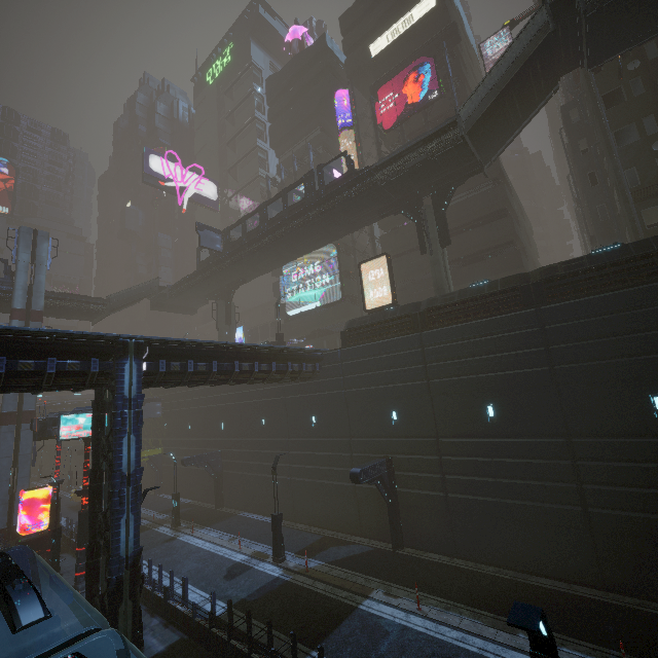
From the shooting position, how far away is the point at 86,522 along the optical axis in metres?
18.4

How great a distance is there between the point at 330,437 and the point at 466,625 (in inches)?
497

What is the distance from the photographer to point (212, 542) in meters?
22.2

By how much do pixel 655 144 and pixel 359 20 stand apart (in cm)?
3604

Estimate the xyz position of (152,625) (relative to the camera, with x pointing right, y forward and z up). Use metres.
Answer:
(-7.54, 14.06, -12.68)

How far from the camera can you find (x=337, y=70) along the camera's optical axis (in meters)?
43.3

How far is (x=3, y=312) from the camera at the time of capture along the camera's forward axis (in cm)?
3266

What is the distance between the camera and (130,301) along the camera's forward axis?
126ft

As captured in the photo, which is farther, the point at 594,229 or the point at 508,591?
the point at 594,229

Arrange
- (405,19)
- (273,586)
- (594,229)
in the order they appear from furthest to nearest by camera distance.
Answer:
(405,19) > (594,229) > (273,586)

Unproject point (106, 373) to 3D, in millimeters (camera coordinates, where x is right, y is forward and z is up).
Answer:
(-9192, 13586, -1847)

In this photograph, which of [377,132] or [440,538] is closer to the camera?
[440,538]

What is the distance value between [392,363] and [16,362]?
56.5ft

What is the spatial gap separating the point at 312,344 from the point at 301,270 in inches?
373

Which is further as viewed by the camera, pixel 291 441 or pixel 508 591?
pixel 291 441

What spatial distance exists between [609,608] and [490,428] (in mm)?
7329

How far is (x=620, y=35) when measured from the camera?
1772cm

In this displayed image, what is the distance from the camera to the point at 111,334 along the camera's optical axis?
1320 centimetres

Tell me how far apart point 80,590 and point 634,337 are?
2917cm

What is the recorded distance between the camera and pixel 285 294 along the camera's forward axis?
1678 inches

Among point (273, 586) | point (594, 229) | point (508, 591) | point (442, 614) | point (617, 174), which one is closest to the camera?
point (442, 614)

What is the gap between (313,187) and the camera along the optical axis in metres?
27.0

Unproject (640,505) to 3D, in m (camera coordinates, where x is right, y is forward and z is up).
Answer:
(12.16, 12.86, -6.89)
